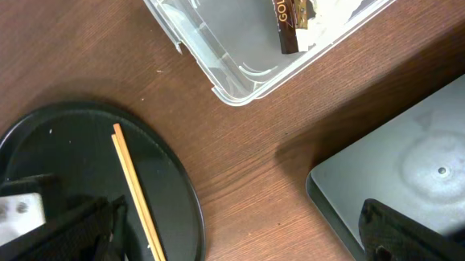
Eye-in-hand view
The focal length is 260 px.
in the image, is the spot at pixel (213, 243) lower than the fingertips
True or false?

true

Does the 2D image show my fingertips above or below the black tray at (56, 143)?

below

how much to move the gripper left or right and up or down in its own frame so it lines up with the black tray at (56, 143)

10.5 inches to the left / 5.0 inches down

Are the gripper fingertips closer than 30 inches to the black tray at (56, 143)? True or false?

true

